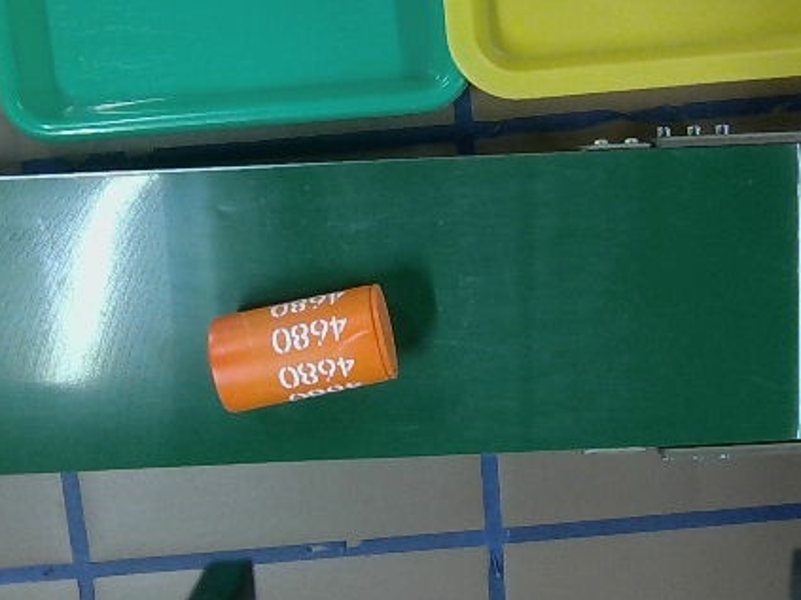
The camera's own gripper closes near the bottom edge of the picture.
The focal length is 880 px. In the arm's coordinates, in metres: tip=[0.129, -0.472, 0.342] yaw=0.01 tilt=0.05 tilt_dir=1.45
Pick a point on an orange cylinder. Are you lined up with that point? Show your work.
Orange cylinder: at (294, 351)
Going straight down, the gripper lands at: (475, 341)
Error right in the image ≈ -0.085 m
Error up in the image ≈ 0.002 m
Image right, in the arm's axes = (cos(yaw), sin(yaw)) = (cos(0.01), sin(0.01)) = (1.000, 0.010)
Image up, in the arm's axes = (-sin(yaw), cos(yaw)) = (-0.010, 1.000)
Move = error right * image right + error up * image up = -0.085 * (1.000, 0.010) + 0.002 * (-0.010, 1.000) = (-0.085, 0.001) m
New position = tip + move = (0.129, -0.472) + (-0.085, 0.001) = (0.044, -0.471) m
Length of the move = sqrt((-0.085)^2 + 0.001^2) = 0.085 m
Lined up (within 0.02 m)? 0.085 >= 0.02, so no
